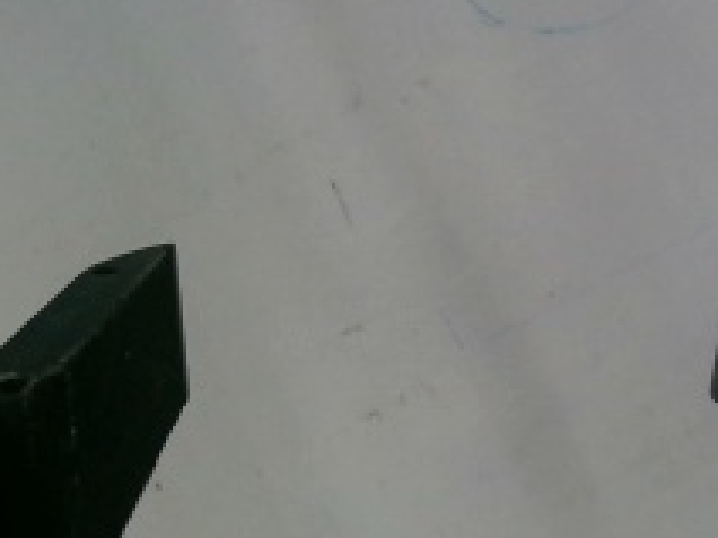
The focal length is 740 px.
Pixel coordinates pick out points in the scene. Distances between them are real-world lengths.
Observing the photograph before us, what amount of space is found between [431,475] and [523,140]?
10.7cm

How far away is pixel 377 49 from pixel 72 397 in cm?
17.9

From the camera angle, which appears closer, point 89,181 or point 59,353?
point 59,353

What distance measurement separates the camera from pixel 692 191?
221mm

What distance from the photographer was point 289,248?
0.760 feet

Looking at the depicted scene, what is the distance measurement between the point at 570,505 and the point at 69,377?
19.0 centimetres

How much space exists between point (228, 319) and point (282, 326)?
1.7 centimetres

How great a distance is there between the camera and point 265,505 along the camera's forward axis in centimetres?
23.4

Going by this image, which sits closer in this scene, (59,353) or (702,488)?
(59,353)

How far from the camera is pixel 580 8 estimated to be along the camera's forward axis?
223 millimetres

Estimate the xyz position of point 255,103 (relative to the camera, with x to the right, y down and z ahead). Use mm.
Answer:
(-32, -52, 232)

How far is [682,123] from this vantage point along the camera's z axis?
0.725 feet

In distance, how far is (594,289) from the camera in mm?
224

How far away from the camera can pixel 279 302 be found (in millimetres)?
232

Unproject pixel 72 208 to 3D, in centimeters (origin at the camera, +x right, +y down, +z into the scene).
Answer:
(-9.1, -2.0, 23.7)

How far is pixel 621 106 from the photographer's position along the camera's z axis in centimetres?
22.2

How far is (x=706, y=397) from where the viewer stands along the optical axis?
222mm

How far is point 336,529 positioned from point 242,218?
10.2 cm

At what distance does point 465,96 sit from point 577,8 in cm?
4.4

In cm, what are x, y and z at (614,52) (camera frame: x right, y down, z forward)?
(7.9, -6.7, 22.2)
